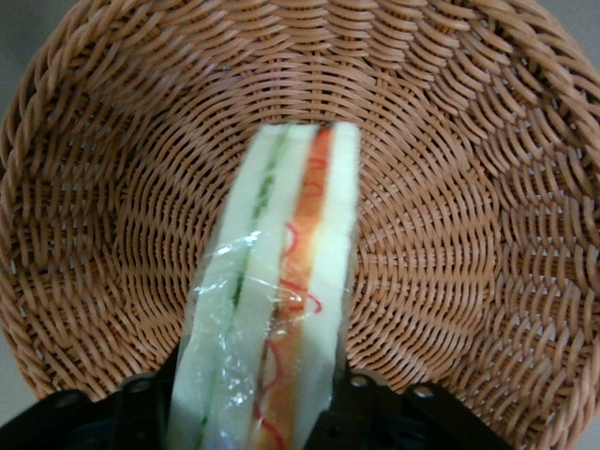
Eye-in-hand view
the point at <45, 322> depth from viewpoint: 18.8 cm
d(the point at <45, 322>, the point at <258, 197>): 13.9 cm
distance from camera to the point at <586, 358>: 16.0 cm
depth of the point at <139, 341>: 21.7 cm
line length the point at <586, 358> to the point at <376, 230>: 10.8 cm
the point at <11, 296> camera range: 17.7 cm
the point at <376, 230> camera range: 19.3 cm
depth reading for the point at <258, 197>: 14.4 cm
